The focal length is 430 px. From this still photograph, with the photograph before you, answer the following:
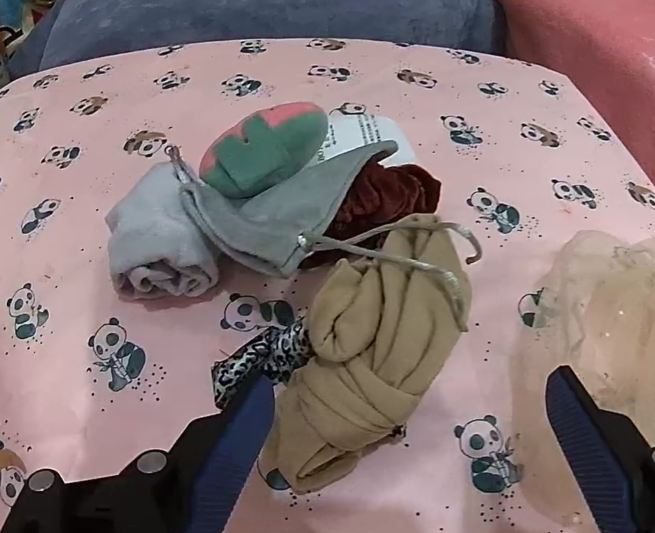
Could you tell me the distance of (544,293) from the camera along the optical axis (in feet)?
0.702

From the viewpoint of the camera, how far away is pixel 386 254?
152 mm

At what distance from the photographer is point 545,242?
23.6 centimetres

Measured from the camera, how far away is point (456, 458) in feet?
0.535

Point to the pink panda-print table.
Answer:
[58, 418]

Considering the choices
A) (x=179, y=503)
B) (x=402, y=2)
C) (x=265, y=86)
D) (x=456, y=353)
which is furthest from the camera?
(x=402, y=2)

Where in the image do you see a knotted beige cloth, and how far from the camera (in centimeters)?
(378, 341), 14.3 centimeters

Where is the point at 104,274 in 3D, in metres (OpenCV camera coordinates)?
(-0.124, 0.005, 0.213)

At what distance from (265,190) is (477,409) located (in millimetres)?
143

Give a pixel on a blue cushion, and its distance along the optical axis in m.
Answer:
[267, 6], 0.477 m

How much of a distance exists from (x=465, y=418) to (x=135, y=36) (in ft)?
1.699

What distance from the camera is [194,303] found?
20.5cm

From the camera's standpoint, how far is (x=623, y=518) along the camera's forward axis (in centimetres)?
5.5

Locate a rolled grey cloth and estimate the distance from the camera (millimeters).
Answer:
(155, 243), 181 millimeters

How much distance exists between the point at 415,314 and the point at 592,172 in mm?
240

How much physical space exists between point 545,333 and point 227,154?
181 mm

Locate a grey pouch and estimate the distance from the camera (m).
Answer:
(274, 215), 0.188 m

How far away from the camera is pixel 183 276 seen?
0.628ft

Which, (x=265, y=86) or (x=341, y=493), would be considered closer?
(x=341, y=493)

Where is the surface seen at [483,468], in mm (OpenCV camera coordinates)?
(63, 87, 159)

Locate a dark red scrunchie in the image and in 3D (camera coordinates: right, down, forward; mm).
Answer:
(389,194), at (28, -33, 195)

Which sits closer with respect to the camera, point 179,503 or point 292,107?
point 179,503

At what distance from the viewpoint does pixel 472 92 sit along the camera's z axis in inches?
13.19
